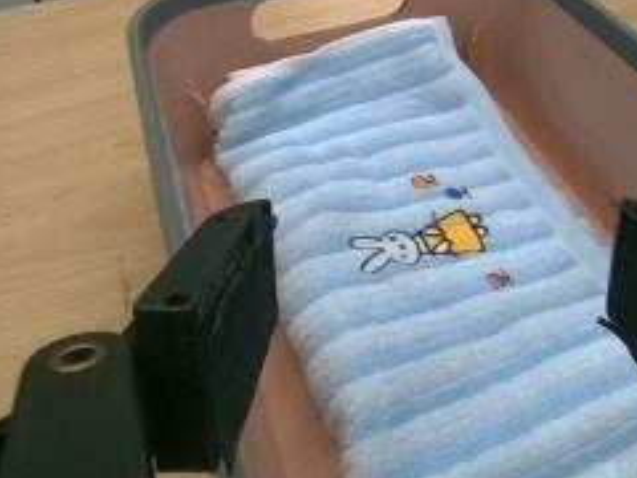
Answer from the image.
<question>Report the depth value at the surface at x=335, y=203. Report lengths in centimetres.</question>
<answer>25.2</answer>
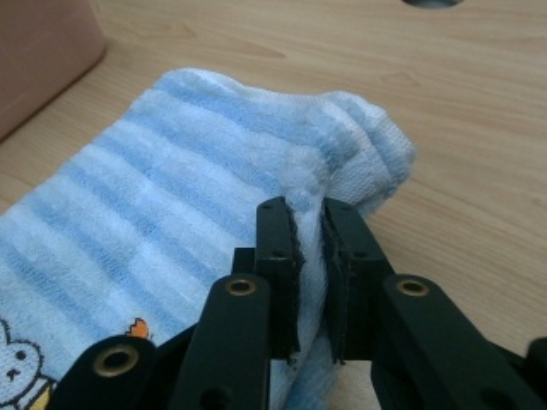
<question>Report the depth value at the surface at x=31, y=87. Report lengths in centimetres.</question>
<answer>22.1</answer>
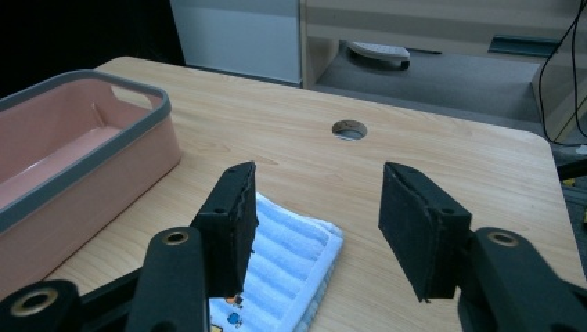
<question>Report the depth value at the surface at x=111, y=103. Report lengths in centimetres.</question>
<answer>42.0</answer>
